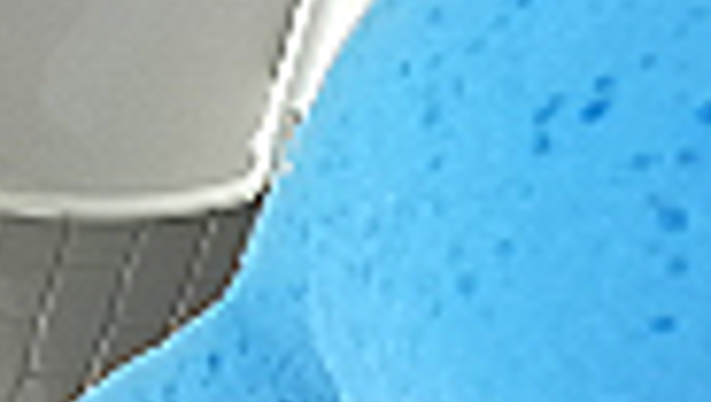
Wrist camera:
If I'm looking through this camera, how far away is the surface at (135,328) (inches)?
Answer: approx. 35.7 inches
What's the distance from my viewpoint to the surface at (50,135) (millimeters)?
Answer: approx. 477 millimeters
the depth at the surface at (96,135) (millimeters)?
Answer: approx. 489 millimeters
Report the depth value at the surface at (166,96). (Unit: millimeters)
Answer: approx. 504 millimeters
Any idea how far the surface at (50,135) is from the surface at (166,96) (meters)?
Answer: approx. 0.082 meters
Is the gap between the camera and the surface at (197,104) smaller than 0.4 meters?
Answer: no
